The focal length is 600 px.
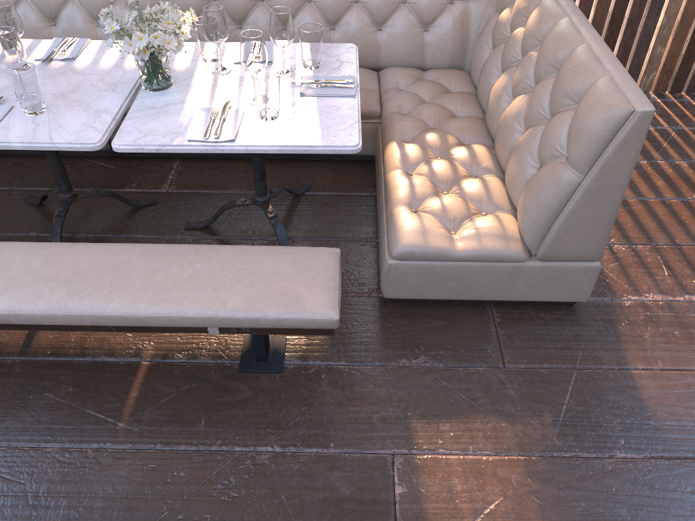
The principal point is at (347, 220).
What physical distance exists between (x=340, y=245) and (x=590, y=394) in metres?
1.10

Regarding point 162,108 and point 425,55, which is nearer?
point 162,108

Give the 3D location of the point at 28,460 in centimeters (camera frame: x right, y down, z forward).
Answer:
(-95, 72, 179)

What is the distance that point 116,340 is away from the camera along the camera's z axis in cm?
213

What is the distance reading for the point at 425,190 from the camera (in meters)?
2.31

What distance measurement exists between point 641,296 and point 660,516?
88 cm

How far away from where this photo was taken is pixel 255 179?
2.43m

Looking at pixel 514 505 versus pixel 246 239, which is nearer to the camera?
pixel 514 505

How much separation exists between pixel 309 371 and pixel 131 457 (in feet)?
1.98

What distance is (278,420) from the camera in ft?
6.23

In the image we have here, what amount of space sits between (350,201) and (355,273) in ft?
1.53

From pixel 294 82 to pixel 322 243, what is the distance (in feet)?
2.28

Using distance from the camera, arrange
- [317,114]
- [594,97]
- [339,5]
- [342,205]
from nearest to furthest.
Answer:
1. [594,97]
2. [317,114]
3. [342,205]
4. [339,5]

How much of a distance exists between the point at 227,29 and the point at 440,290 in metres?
1.22

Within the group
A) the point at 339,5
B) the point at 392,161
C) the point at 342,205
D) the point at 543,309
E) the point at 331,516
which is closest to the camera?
the point at 331,516

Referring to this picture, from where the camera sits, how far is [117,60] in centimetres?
235

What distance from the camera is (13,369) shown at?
204 cm

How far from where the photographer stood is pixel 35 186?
283cm

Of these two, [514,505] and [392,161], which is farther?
[392,161]

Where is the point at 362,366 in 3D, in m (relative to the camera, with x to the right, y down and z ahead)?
(0.05, 0.50, 2.06)

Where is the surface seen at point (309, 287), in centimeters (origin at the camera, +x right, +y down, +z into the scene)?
(-11, 20, 180)

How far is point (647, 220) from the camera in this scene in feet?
8.80

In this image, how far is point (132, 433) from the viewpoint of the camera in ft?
6.10
